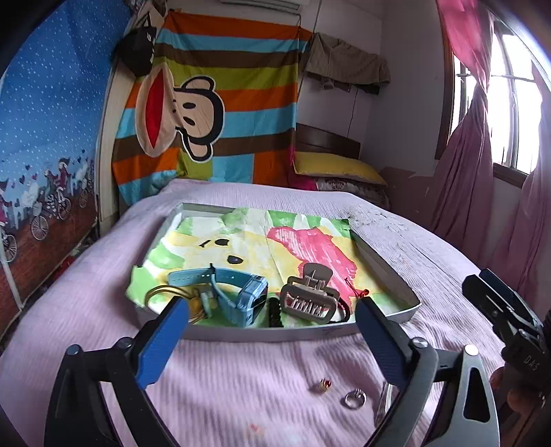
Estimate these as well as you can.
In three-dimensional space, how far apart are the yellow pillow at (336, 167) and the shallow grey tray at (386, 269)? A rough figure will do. 111 centimetres.
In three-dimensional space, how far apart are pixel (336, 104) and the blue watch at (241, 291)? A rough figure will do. 193 centimetres.
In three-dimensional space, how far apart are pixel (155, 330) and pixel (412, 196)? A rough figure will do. 149 centimetres.
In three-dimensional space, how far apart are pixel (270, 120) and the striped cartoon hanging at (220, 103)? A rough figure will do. 40 centimetres.
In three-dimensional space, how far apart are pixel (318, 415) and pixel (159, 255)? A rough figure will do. 24 centimetres.
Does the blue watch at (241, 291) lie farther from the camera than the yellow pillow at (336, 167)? No.
